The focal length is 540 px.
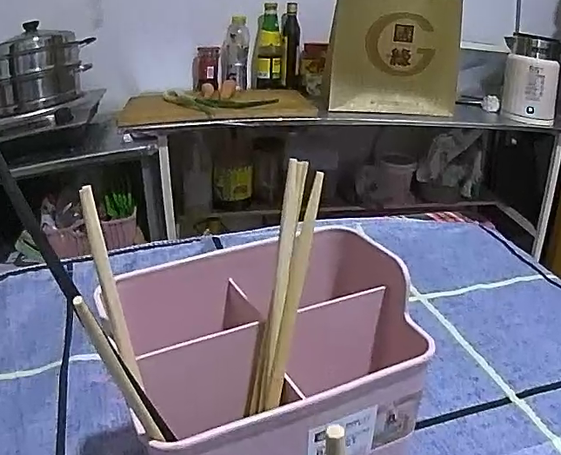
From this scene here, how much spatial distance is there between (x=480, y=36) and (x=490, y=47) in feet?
0.740

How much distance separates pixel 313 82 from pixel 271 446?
4.395 feet

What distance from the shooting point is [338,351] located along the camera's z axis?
0.278m

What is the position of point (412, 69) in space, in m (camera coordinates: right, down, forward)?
(0.287, -0.376, 1.170)

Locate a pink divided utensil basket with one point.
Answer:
(311, 445)

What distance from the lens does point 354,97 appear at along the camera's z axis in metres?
1.206

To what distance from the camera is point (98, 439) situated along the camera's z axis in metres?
0.332

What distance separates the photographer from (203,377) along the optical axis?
0.243 m

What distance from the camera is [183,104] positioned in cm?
122.6

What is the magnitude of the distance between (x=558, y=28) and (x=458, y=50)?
77.1 centimetres

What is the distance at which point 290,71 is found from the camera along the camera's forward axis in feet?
4.976

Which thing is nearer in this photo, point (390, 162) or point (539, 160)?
point (539, 160)

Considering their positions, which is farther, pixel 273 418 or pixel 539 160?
pixel 539 160

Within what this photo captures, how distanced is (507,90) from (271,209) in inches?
28.93

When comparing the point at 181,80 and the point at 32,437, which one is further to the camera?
the point at 181,80

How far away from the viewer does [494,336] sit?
434mm

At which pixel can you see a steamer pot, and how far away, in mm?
(33, 68), 1142 mm

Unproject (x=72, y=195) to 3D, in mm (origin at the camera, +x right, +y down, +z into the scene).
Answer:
(-487, -95, 1200)

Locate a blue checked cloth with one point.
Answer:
[519, 454]

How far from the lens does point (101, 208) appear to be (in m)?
1.191

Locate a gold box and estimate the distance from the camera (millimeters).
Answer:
[393, 50], 1143 millimeters

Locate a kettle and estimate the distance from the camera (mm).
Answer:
(532,85), 1215 mm
